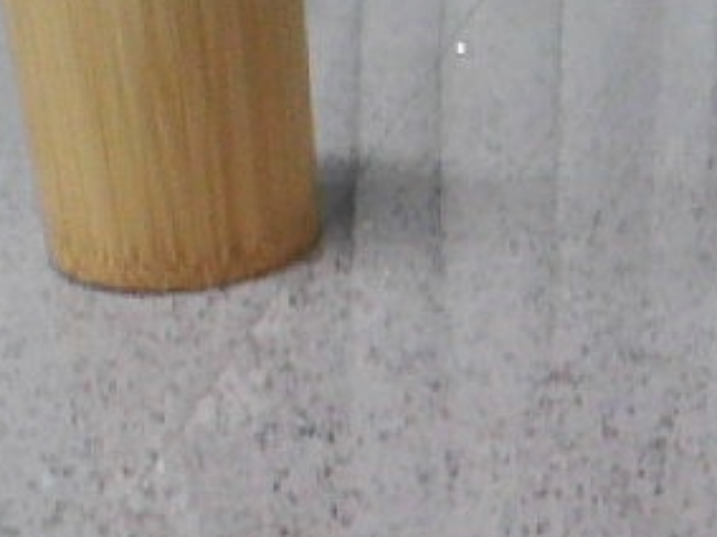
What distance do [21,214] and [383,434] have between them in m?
0.180

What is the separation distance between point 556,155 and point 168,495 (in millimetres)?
226

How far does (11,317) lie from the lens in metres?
0.346

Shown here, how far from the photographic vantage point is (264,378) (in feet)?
1.013

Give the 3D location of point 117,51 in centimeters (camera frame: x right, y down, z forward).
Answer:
(-5.9, -5.3, 32.5)

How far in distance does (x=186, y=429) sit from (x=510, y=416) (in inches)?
2.94

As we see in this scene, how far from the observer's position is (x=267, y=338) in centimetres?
32.8

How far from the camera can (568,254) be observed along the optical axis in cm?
36.7

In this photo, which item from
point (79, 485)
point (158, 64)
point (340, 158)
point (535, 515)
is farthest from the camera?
point (340, 158)

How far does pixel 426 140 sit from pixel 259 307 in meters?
0.143

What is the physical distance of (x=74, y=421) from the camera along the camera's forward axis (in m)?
0.295

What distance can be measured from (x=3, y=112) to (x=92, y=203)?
0.181 m

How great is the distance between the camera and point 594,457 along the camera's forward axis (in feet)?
0.884

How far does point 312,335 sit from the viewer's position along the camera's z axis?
12.91 inches

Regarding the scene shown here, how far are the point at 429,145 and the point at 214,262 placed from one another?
0.133m

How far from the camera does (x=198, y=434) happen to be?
28.7 centimetres

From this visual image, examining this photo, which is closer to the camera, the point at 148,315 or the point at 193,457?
the point at 193,457

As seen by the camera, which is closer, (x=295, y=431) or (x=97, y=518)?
(x=97, y=518)

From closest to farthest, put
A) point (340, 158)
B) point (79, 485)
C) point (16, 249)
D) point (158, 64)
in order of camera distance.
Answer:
point (79, 485) < point (158, 64) < point (16, 249) < point (340, 158)

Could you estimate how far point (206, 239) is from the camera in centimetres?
34.9

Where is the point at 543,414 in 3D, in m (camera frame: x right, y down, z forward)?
(0.043, 0.034, 0.287)

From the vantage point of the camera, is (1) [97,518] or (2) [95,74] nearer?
(1) [97,518]

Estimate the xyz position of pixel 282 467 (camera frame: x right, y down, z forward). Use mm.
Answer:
(-17, 44, 274)
